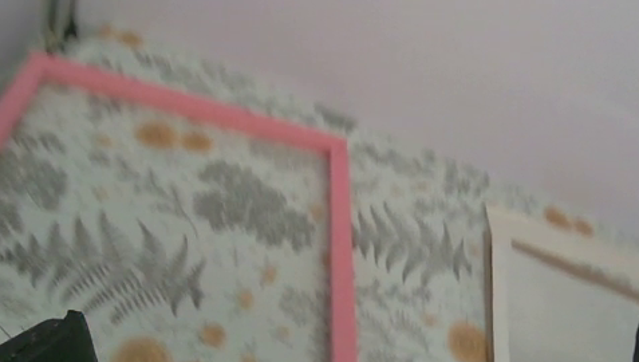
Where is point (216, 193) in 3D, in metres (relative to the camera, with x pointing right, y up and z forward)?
(-0.098, -0.011, 0.564)

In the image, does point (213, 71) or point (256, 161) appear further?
point (213, 71)

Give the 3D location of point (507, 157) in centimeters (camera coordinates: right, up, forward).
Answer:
(23.5, 3.0, 71.5)

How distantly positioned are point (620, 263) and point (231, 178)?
1.603ft

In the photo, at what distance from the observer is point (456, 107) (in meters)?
0.68

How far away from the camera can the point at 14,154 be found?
0.51 metres

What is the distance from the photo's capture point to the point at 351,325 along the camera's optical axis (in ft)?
1.65

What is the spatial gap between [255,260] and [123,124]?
0.644 ft

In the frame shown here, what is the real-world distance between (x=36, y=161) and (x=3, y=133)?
1.53 inches

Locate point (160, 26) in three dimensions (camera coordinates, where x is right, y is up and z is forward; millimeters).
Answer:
(-187, 183, 681)

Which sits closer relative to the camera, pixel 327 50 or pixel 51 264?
pixel 51 264

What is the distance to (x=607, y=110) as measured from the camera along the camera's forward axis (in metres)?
0.64

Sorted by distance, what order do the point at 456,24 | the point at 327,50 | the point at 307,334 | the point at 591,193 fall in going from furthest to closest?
the point at 591,193 > the point at 327,50 > the point at 456,24 > the point at 307,334

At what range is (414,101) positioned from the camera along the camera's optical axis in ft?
2.24

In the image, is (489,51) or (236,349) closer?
(236,349)

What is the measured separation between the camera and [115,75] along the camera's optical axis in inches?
24.25

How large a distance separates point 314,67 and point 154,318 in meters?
0.34

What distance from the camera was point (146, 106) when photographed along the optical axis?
2.005 feet

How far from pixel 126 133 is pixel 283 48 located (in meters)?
0.20

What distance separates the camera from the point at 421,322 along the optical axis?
0.54m

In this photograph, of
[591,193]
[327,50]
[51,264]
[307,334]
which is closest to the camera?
[51,264]

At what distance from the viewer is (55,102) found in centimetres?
57.1

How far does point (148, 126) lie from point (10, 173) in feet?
0.45
